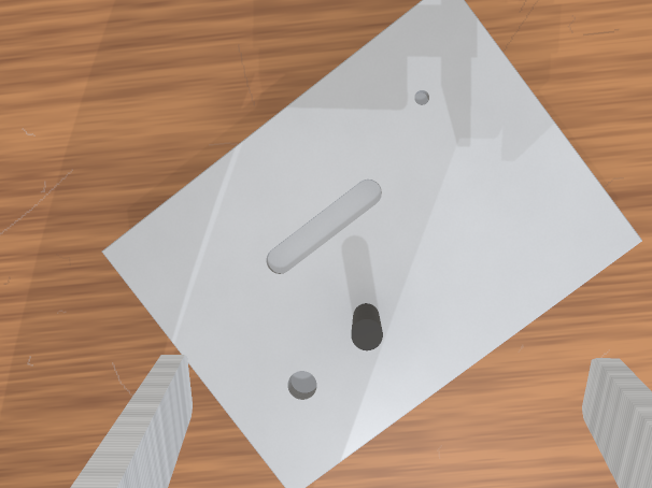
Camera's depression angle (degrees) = 86
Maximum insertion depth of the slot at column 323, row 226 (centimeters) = 0.4
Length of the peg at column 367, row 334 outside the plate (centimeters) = 4.4
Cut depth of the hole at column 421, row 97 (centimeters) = 0.5
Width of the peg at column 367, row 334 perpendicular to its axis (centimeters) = 1.1
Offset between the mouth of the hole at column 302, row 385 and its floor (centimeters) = 1.0
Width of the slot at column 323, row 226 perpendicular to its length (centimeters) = 1.1
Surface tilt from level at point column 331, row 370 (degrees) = 0
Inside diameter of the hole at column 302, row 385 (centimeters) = 1.2
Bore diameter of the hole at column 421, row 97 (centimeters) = 0.6
